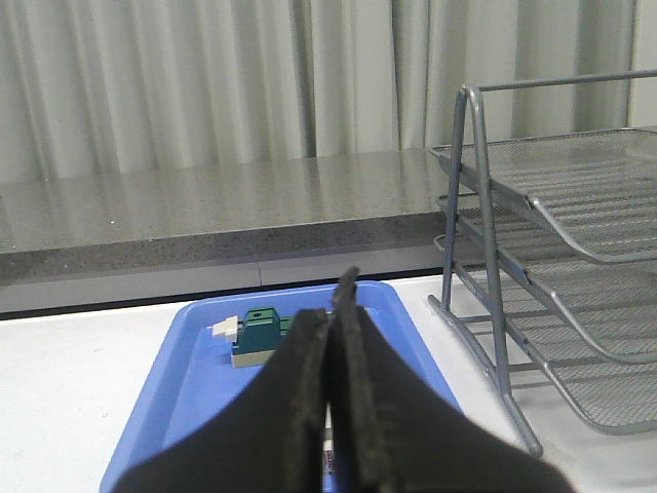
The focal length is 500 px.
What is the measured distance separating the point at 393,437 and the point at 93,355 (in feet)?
1.951

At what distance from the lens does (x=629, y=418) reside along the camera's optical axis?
0.382 metres

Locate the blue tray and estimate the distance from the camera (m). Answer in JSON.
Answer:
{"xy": [194, 391], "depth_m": 0.490}

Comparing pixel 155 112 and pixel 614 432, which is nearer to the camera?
pixel 614 432

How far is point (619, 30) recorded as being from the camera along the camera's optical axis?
1.215 m

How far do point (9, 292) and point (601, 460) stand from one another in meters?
0.714

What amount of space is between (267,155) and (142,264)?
644 millimetres

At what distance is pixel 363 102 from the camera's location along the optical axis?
1.223 m

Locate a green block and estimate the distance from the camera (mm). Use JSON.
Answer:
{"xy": [257, 337], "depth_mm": 517}

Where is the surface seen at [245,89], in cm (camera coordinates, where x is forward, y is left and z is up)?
(120.1, 19.9, 31.9)

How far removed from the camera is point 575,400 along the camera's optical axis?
351 mm

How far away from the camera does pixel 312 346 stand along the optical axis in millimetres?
98

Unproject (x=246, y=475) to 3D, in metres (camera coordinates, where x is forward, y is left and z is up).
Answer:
(0.061, 0.010, -0.030)

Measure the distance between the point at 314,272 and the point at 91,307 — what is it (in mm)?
313

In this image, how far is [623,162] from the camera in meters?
0.616

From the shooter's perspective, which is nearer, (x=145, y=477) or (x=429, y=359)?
(x=145, y=477)

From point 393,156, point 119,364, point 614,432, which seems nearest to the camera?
point 614,432

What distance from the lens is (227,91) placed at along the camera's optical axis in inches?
47.55

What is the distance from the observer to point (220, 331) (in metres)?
0.522

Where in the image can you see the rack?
(555, 258)
